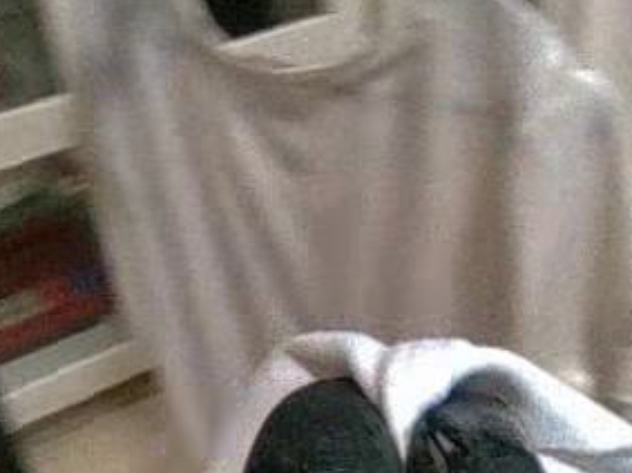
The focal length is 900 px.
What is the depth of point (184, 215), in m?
0.536
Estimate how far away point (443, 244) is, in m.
0.516
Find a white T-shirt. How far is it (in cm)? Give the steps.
Pixel: (438, 181)
Edge pixels: (102, 193), (626, 132)
Size in the image = sqrt((626 - 102)**2 + (193 - 132)**2) = 528 px
Actual size ~ 29.0 cm
Distance = focal length * actual size / size in the image = 900 * 29.0 / 528 = 49.4 cm
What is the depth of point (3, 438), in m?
0.489
